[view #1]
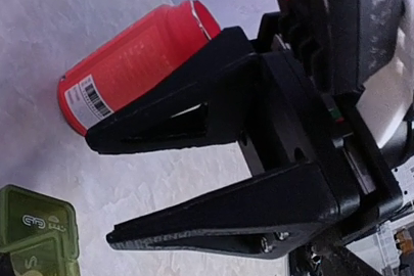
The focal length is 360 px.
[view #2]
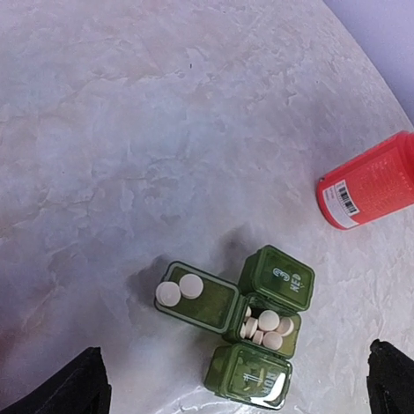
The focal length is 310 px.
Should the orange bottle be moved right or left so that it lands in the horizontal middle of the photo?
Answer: Left.
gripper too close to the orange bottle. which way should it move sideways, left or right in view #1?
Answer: Right.
